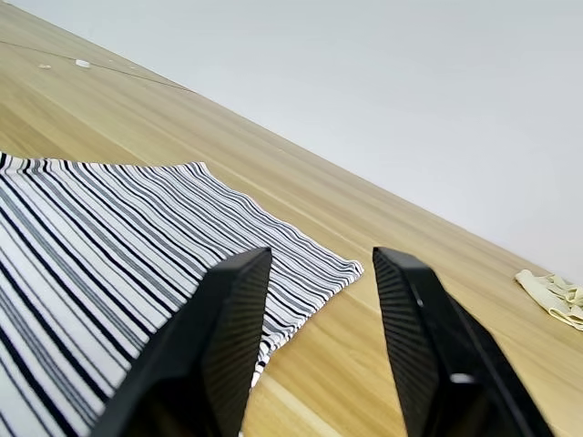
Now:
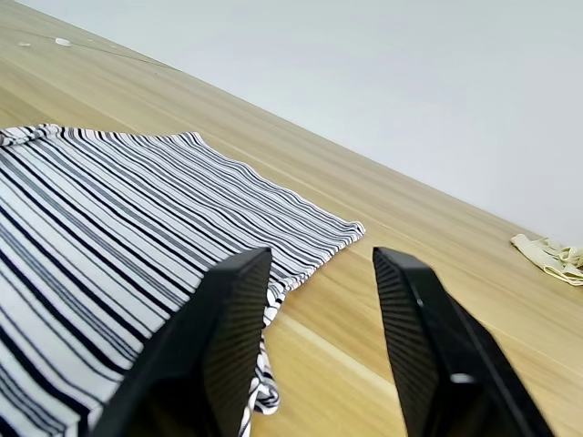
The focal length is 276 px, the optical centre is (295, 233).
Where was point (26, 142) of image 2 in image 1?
[29, 174]
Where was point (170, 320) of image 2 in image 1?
on the gripper
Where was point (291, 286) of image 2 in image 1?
[277, 344]
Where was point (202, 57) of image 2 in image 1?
[217, 81]
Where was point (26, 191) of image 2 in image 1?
[21, 232]
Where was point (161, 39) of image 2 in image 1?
[179, 62]
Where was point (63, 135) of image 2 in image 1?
[67, 166]
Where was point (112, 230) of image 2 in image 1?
[102, 277]
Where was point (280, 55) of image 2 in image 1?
[292, 82]
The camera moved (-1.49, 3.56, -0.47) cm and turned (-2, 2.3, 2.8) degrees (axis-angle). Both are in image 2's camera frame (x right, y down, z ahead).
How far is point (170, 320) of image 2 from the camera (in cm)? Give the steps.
Match in image 1: it moves with the camera, so can't triangulate
Depth ~ 6.1 cm
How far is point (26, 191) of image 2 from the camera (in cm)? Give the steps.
Match in image 1: (21, 232)
Lens distortion: small
Corrected for the turn = (21, 232) rotated by (2, -2.3, -2.8) degrees = (-2, 236)
Parallax in y = 236 - 191 = 45 px
Pixels from centre = 236 - 233 = 3 px
Depth = (focal length * move down - pixels from centre * move ahead) / parallax = (276 * 3.56 - 3 * (-0.47)) / 45 = (982.56 - (-1.41)) / 45 = 983.97 / 45 = 21.9 cm
